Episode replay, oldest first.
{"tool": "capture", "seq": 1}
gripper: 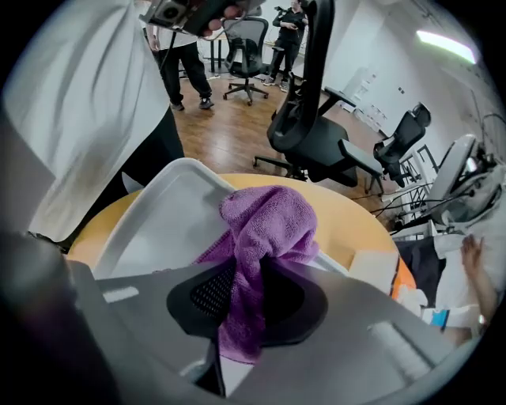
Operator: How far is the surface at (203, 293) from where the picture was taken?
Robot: It's 0.061 metres away.
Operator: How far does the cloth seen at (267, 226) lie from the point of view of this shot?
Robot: Roughly 0.099 metres.
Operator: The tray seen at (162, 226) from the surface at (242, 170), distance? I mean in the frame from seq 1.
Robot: I get 0.918 metres.
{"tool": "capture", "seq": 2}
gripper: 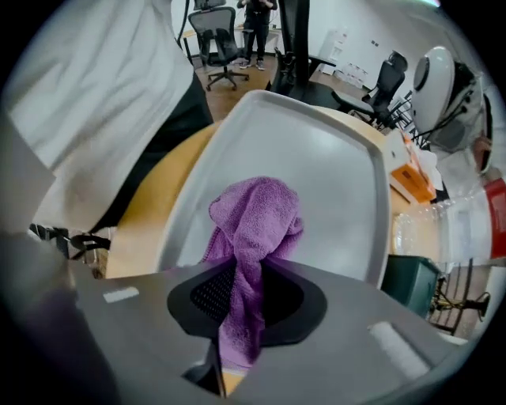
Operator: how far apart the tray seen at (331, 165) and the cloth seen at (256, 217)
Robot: Approximately 0.137 metres.
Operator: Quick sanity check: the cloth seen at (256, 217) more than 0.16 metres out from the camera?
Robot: No.
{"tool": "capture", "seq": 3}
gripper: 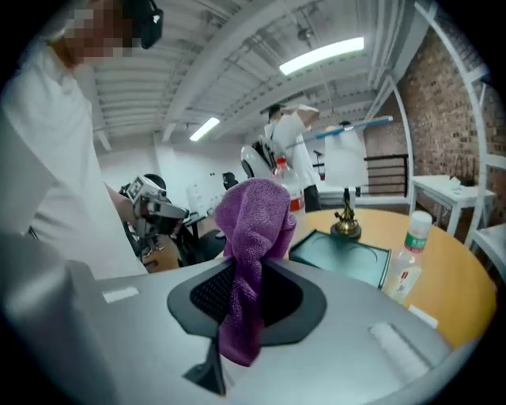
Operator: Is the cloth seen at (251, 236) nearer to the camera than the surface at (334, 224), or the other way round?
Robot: The cloth seen at (251, 236) is closer.
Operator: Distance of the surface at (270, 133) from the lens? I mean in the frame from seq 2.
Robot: The camera is 0.157 metres from the surface at (270, 133).
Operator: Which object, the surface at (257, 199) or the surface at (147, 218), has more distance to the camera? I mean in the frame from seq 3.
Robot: I think the surface at (147, 218).
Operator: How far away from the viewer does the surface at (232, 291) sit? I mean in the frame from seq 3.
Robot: I'd estimate 0.089 metres.
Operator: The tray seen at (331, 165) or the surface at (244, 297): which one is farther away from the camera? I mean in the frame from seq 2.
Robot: I'd go with the tray seen at (331, 165).
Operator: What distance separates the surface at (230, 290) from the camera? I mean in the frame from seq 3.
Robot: Around 0.090 metres.
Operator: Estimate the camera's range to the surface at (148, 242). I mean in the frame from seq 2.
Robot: The camera is 0.126 metres from the surface at (148, 242).
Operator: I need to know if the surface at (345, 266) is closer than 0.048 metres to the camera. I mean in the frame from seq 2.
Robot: No.
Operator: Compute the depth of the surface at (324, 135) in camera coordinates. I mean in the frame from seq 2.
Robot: Roughly 0.164 metres.
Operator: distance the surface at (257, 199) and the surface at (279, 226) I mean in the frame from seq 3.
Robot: 0.030 metres or so.
